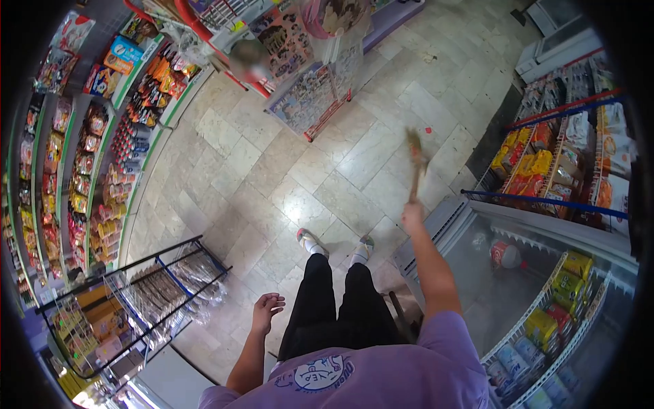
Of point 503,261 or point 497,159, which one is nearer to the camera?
point 503,261

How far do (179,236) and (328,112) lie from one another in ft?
4.699

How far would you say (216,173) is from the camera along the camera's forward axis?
1.272m

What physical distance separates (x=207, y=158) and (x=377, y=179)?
1.131m

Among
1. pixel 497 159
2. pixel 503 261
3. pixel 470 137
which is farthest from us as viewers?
pixel 470 137

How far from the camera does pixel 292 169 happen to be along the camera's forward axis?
4.022ft

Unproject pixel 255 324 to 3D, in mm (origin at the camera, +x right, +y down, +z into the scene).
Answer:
(-181, 302, 470)

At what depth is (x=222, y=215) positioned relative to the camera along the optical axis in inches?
50.83

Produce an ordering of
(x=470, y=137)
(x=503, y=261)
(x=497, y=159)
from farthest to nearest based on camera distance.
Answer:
(x=470, y=137) > (x=497, y=159) > (x=503, y=261)

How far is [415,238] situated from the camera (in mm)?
509

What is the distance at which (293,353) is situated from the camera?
0.422 m

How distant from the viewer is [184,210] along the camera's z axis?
1.327m

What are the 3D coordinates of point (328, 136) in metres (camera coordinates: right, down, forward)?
(0.022, -0.422, 1.181)

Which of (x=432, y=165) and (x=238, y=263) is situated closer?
(x=432, y=165)

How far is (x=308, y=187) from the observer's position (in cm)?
123.0

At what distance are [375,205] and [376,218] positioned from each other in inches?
2.98

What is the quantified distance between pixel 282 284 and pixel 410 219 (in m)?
1.049

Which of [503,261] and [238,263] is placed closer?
[503,261]

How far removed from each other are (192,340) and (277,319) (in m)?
1.145

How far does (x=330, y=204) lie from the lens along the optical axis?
1228mm

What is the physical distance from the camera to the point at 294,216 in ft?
4.135

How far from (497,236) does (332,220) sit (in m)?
0.929

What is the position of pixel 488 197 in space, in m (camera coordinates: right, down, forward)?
(0.868, -0.062, 0.868)
